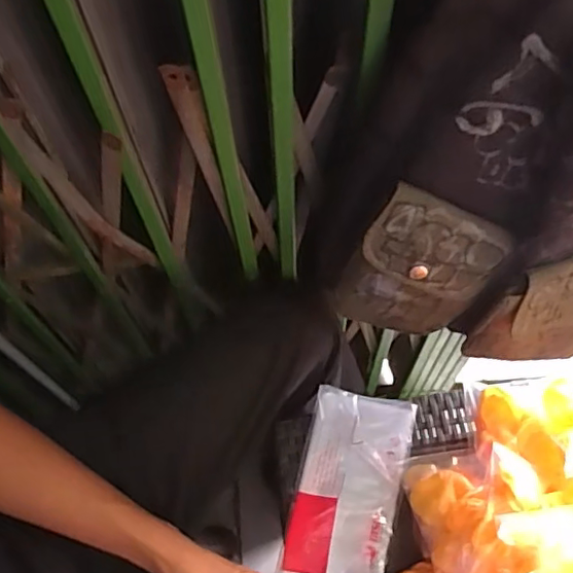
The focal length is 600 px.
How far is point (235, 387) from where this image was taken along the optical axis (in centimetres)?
60.3

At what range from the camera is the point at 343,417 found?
646 millimetres

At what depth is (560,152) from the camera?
1.259ft

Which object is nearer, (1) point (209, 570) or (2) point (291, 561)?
(1) point (209, 570)

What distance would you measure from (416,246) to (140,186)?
24.9 cm

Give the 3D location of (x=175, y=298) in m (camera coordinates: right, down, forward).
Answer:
(-0.133, 0.019, 0.739)

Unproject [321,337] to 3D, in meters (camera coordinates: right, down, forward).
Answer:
(0.037, 0.056, 0.628)

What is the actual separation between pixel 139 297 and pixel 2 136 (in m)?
0.266

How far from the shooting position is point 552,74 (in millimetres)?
377

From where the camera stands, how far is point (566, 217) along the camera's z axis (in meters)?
0.414

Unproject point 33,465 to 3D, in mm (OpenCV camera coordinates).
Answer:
(-186, 133, 439)

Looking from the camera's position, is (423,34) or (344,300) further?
(344,300)

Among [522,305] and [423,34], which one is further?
[522,305]

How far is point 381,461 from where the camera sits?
608 millimetres

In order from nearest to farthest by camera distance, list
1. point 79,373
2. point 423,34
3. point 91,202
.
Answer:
point 423,34 < point 91,202 < point 79,373

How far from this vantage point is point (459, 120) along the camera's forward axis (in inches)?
16.29

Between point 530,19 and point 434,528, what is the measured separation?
430 mm

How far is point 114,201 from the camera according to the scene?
55.1cm

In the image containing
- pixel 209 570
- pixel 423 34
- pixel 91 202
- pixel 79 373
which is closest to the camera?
pixel 423 34

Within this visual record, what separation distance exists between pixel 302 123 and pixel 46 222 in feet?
0.861

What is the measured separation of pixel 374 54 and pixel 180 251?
0.301 meters

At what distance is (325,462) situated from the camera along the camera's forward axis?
2.029ft

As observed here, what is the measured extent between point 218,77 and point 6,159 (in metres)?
0.200
